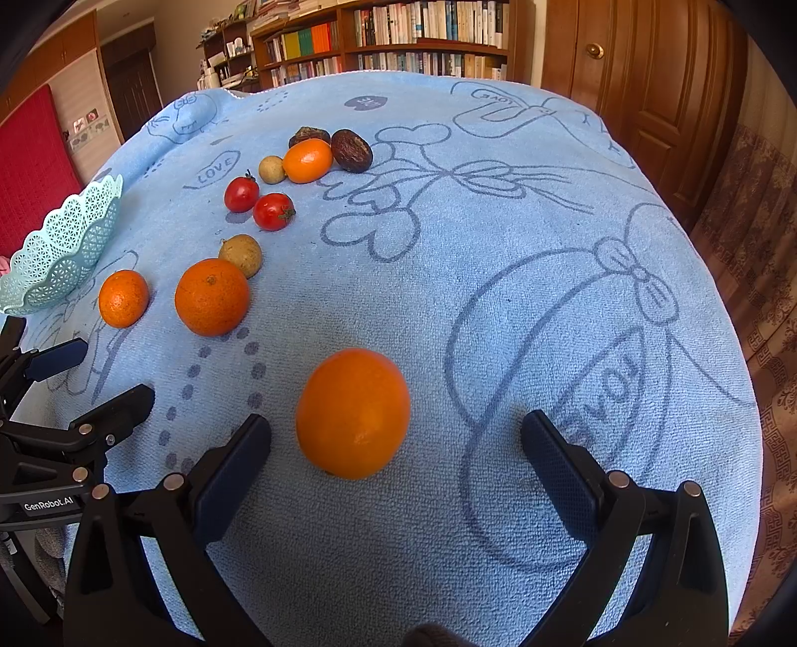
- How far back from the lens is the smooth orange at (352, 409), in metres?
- Maybe 0.085 metres.
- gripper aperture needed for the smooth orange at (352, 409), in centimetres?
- Maybe 3.5 centimetres.
